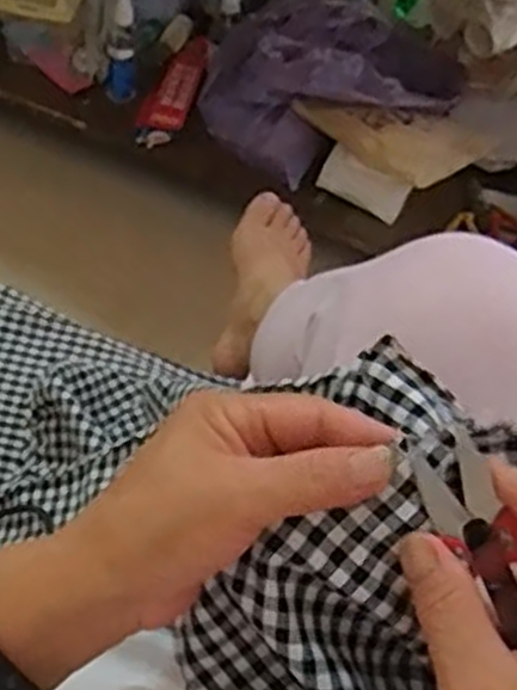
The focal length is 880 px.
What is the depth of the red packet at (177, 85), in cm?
116.0
